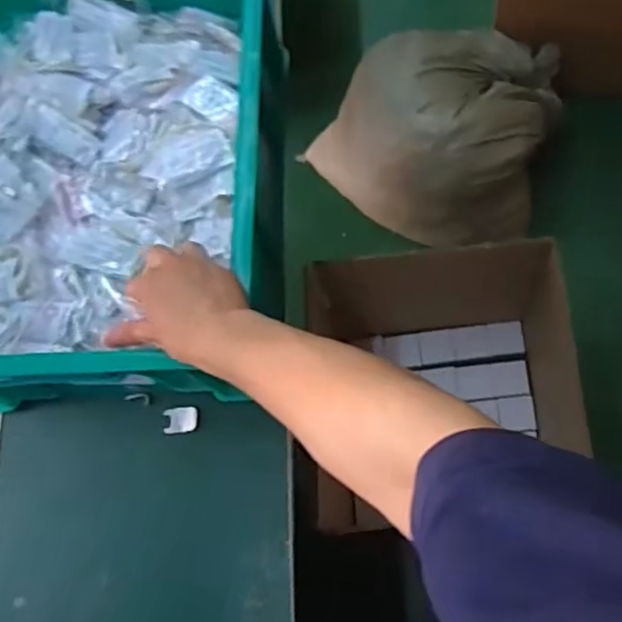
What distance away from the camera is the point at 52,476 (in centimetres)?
73.8

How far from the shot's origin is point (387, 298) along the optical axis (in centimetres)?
130.8

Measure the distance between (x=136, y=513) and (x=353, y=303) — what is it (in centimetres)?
69.7

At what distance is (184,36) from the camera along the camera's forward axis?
2.591ft

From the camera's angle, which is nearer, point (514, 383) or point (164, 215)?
point (164, 215)

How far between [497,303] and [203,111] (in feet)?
2.57

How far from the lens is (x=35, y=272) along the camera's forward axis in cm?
70.5

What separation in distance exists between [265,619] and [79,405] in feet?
1.01

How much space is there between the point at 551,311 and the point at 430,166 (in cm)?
50.7

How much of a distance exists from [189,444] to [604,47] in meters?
1.40

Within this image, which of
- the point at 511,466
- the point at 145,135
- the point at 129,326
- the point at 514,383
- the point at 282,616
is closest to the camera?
the point at 511,466

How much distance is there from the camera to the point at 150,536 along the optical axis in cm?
70.2

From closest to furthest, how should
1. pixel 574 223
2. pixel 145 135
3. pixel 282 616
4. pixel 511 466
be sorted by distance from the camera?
pixel 511 466 → pixel 282 616 → pixel 145 135 → pixel 574 223

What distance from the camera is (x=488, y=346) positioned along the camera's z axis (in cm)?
130.8

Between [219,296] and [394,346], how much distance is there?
0.87 m

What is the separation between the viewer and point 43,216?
28.85 inches

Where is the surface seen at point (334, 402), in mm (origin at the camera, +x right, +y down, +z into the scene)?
(16, 53, 369)

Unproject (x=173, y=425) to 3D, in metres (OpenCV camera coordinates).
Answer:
(-0.139, 0.124, 0.719)

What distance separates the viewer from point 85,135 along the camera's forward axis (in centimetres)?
75.0

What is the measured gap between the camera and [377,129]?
1.36 meters

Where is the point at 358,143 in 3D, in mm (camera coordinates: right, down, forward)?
(119, -383, 1449)

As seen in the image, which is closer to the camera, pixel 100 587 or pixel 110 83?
pixel 100 587

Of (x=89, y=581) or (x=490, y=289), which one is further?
(x=490, y=289)
